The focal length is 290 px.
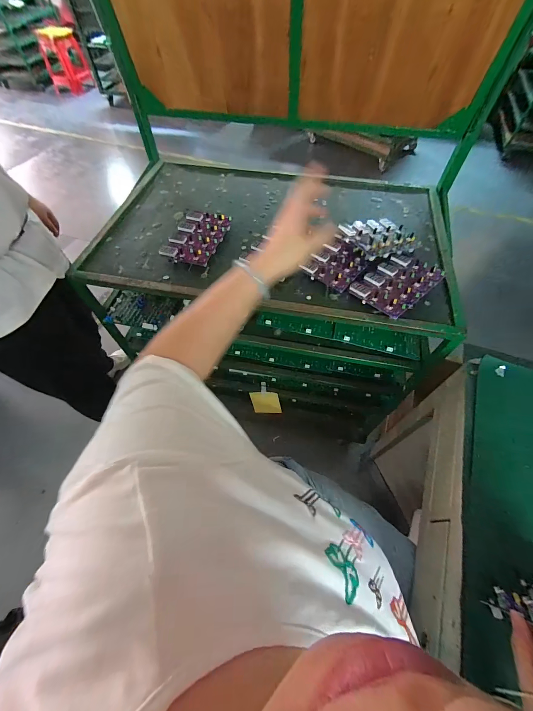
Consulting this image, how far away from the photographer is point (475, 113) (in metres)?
0.638

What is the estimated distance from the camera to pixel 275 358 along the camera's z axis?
2.682 ft

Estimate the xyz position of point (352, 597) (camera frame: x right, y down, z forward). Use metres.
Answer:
(0.066, 0.186, 0.221)

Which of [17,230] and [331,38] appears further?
[331,38]

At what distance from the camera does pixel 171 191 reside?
0.809 meters

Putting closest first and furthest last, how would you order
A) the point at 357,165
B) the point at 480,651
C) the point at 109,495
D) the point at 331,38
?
the point at 109,495 → the point at 480,651 → the point at 331,38 → the point at 357,165

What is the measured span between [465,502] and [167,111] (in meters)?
1.104

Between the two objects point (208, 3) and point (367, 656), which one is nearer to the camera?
point (367, 656)

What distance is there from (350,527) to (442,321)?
453mm

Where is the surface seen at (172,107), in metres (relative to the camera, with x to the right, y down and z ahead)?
(-0.251, -0.659, 0.763)

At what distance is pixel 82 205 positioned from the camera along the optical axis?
1.981 m

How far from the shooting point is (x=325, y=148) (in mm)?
2230

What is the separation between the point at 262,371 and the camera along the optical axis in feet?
3.012

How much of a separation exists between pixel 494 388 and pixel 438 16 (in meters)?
0.684

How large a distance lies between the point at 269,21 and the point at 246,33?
0.053 m

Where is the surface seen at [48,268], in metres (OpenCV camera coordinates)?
(-0.451, -0.180, 0.593)

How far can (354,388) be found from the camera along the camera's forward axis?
880mm

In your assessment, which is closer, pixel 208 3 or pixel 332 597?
pixel 332 597

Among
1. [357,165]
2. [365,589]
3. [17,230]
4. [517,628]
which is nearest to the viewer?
[365,589]

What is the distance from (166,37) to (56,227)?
1.786 feet

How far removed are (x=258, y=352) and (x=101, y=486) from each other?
2.163 ft

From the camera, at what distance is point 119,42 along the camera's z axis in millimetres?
661

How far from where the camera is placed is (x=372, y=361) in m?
0.724
